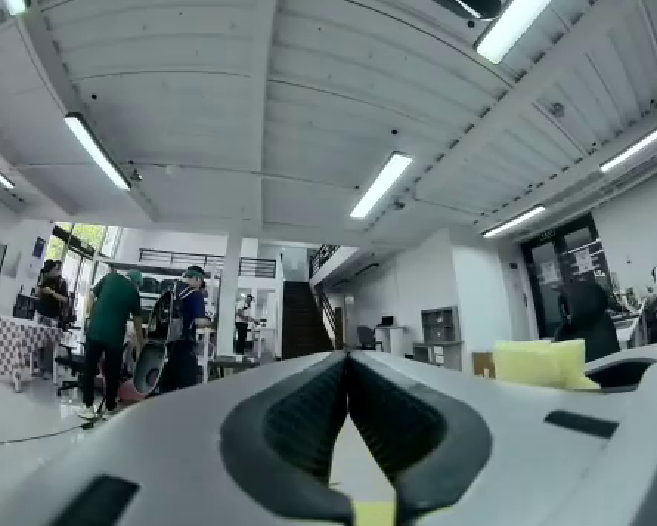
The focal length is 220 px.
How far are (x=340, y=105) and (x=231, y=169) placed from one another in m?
1.495

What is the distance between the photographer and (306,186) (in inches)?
110.40

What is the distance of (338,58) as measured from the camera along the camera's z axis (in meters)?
1.216

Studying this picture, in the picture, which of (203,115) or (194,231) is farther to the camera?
(194,231)

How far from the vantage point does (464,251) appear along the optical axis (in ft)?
12.062

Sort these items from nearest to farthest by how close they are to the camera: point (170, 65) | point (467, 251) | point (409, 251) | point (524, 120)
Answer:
point (170, 65), point (524, 120), point (467, 251), point (409, 251)

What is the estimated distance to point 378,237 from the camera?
172.02 inches

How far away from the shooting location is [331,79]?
1383 mm

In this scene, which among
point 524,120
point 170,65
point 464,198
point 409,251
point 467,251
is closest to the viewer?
point 170,65

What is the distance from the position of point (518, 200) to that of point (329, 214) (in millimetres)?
3251

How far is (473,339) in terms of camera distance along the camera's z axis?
10.392 feet

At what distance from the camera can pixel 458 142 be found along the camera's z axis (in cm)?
191.9

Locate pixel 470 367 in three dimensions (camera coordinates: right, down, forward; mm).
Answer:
(2219, 1709, 3005)

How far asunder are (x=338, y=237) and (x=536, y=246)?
4551 mm

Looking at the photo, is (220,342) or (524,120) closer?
(524,120)

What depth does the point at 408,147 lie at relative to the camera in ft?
6.773

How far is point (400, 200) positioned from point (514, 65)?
210.6 centimetres

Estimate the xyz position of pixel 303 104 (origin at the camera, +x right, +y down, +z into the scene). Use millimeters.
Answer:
(-232, -1344, 1614)

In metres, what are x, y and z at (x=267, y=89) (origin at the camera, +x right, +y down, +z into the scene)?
(-0.509, -1.380, 1.456)

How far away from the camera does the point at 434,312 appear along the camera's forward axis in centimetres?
383.5

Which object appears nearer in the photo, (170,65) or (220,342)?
(170,65)

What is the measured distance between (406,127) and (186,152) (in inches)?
92.50

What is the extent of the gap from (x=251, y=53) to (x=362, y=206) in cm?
185.1
